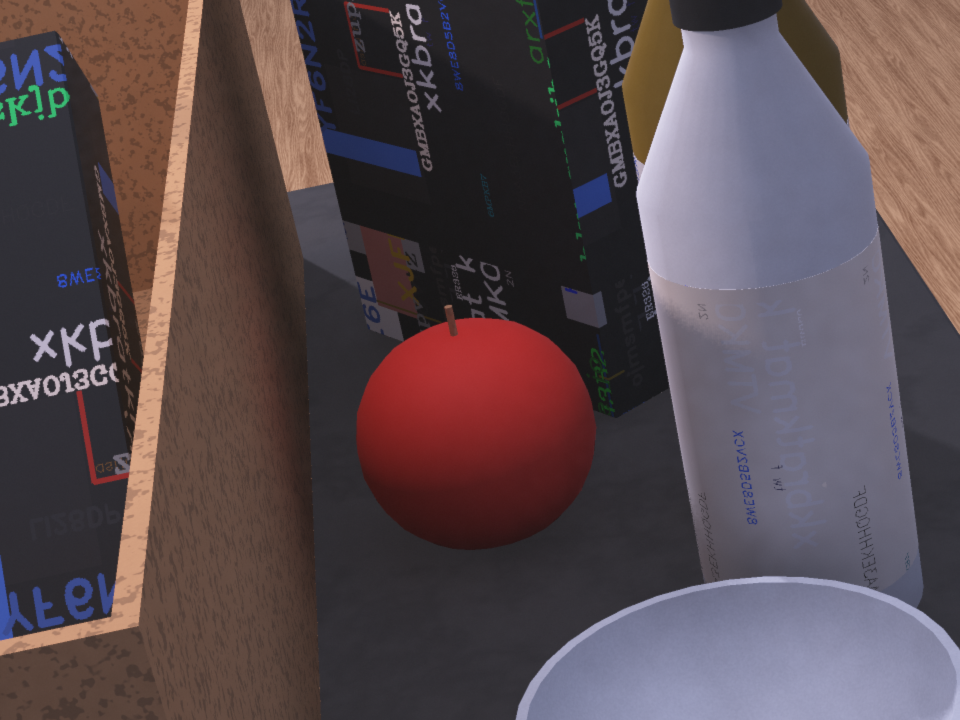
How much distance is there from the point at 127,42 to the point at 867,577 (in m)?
0.461

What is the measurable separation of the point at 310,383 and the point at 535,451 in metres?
0.205

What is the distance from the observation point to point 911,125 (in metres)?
3.166

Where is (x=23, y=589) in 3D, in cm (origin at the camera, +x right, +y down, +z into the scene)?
(-12.6, 6.4, 61.3)

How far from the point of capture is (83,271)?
633 millimetres

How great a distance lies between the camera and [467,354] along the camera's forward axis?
0.711 m

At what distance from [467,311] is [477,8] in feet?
0.446

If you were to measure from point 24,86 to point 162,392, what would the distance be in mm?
192

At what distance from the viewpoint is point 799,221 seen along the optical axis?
23.31 inches

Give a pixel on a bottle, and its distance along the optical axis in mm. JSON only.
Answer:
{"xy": [775, 315], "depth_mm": 602}

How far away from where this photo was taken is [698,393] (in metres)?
0.626

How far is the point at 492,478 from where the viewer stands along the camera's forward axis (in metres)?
0.701

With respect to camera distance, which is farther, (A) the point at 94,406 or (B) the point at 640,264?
(B) the point at 640,264

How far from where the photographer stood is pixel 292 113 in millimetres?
3774

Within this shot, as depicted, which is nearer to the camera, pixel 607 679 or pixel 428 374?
pixel 607 679

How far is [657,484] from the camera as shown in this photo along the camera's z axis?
2.491 ft

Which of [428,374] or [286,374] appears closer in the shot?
[428,374]

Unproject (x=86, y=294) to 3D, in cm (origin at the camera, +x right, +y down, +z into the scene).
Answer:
(-11.2, -1.9, 63.1)
